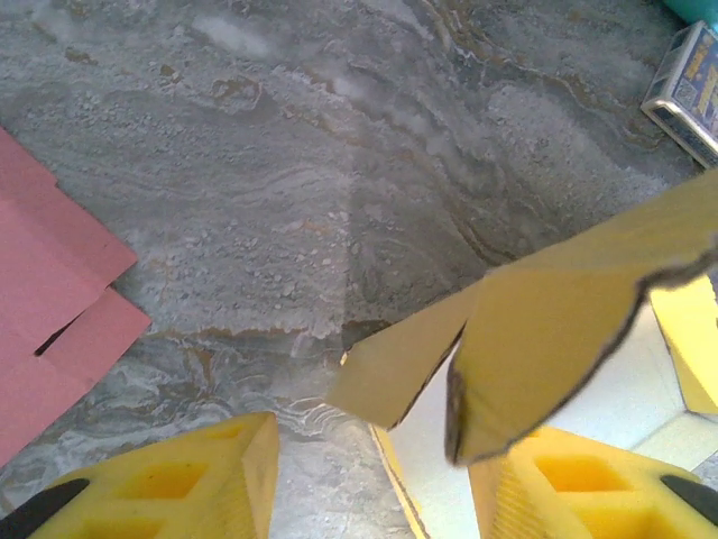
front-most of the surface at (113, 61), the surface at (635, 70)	surface at (113, 61)
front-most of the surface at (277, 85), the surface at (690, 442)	surface at (277, 85)
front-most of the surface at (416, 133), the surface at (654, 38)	surface at (416, 133)
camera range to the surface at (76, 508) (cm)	6
